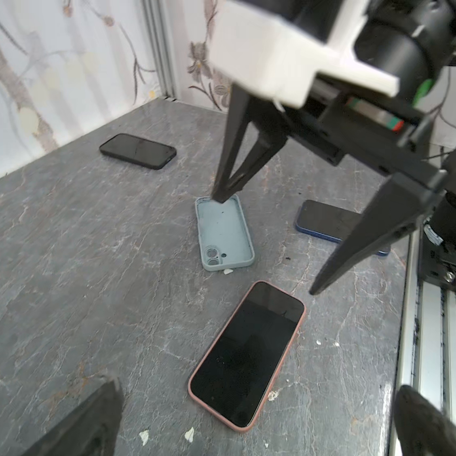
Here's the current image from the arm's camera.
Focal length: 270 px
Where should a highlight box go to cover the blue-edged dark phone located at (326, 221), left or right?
right
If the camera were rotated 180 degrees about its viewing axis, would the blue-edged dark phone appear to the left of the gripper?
yes
